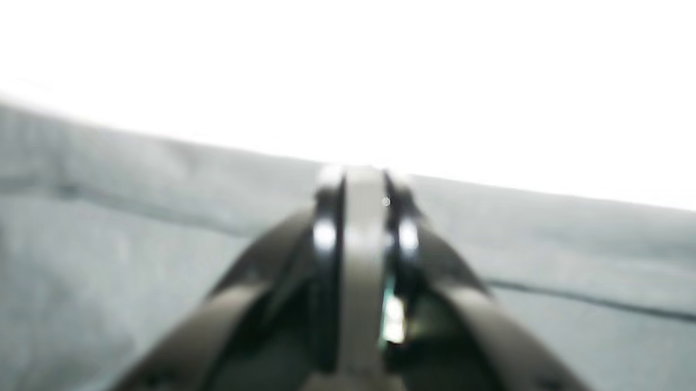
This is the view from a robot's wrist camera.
<question>depth of the spot at <376, 127> relative to the spot at <529, 357>, how much more
A: 187 mm
B: 112 mm</question>
<answer>B</answer>
<question>Depth ordering question: the spot at <166, 120> in front of the spot at <681, 133> relative to the camera?
A: Yes
B: No</question>
<answer>B</answer>
<question>Is it more than 100 mm from the camera to the spot at <225, 67>?
A: Yes
B: No</question>
<answer>A</answer>
<question>Say whether the spot at <83, 60> is located less than 380 mm from the camera that shot this.
A: Yes
B: No</question>
<answer>A</answer>
<question>How far does the spot at <103, 120> lie from the point of view of this shot?
A: 195 mm
B: 90 mm
C: 19 mm
D: 42 mm</question>
<answer>A</answer>
